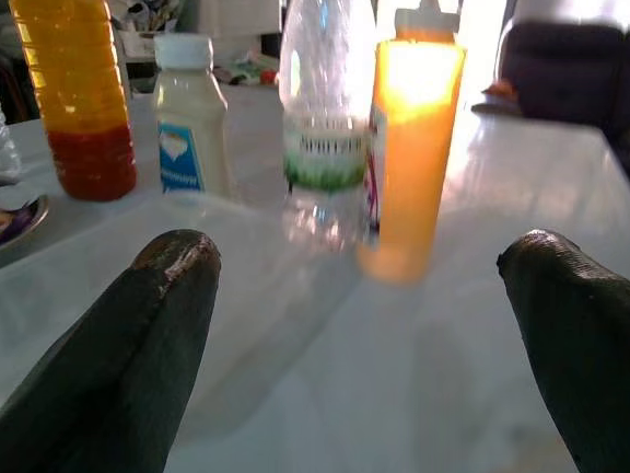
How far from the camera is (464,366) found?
0.754ft

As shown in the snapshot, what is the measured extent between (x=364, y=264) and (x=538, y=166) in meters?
0.35

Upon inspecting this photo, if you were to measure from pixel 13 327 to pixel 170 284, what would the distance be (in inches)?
8.41

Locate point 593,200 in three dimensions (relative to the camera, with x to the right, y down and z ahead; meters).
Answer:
(0.285, -0.036, 0.443)

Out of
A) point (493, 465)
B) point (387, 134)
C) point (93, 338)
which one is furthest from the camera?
point (387, 134)

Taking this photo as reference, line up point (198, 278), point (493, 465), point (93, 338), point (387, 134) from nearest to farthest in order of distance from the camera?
point (93, 338), point (198, 278), point (493, 465), point (387, 134)

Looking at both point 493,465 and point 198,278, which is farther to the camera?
point 493,465

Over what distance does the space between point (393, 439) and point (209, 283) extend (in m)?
0.14

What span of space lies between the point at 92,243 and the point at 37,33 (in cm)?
15.8

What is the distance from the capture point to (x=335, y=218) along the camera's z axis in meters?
0.30

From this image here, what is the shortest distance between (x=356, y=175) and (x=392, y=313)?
3.62 inches

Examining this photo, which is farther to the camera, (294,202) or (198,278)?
(294,202)

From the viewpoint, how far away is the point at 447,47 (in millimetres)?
231

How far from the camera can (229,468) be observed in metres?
0.18

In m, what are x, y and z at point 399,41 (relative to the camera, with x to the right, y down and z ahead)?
(0.047, -0.107, 0.240)

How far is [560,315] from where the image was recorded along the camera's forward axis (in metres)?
0.08

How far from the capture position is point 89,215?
36.7 centimetres

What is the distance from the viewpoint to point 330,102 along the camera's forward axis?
0.912 feet

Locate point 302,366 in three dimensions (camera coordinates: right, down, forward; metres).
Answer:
(-0.006, 0.066, 0.226)

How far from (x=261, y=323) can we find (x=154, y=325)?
0.19 meters

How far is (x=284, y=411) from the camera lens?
20.2 centimetres

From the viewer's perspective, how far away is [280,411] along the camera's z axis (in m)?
0.20

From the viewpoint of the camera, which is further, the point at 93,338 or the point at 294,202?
the point at 294,202
